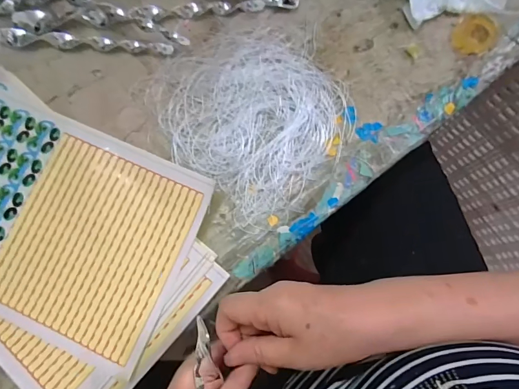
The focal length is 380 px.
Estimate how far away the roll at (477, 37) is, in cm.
40.7
